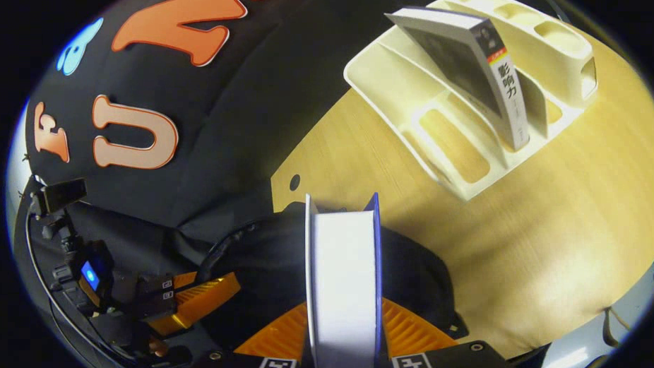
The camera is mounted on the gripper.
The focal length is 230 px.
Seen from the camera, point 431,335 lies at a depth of 7.5 cm.
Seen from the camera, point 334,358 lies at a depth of 8.4 cm.
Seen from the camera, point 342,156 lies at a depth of 54.5 cm.
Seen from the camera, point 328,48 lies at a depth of 45.3 cm.
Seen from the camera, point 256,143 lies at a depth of 65.6 cm.
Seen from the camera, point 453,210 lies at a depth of 30.5 cm.
